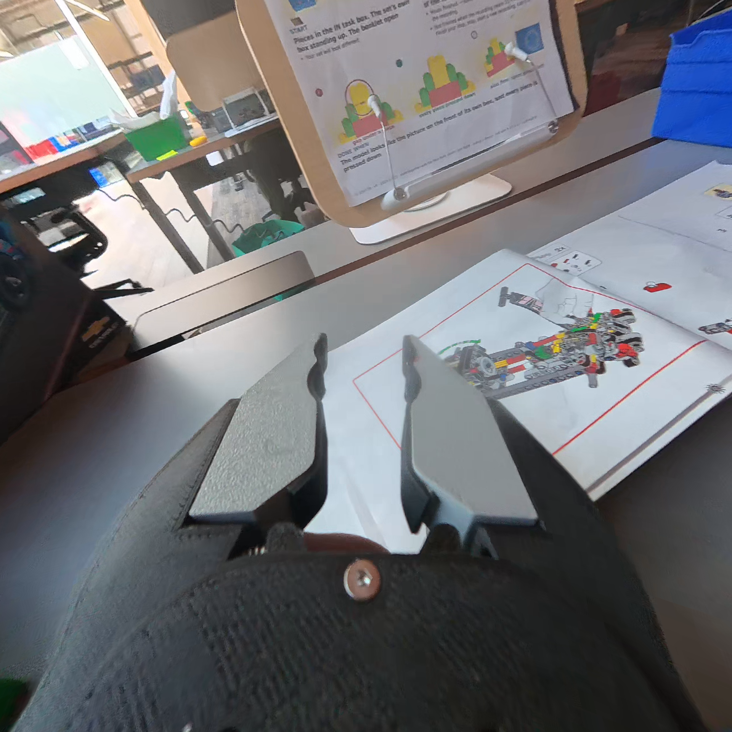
1. Give me the range from the camera to point 405,371. Answer in metres. Just the number.
0.13
2. Give me the range from the camera to point 69,242. Answer in metres. Just the number.
1.87
3. Give me the range from the camera to point 658,344. Answer in metres. Just the number.
0.18
4. Give me the range from the camera to point 429,274. Answer in metres. Just the number.
0.34
5. Give me the range from the camera to point 657,356. Answer in metres. Just the number.
0.18
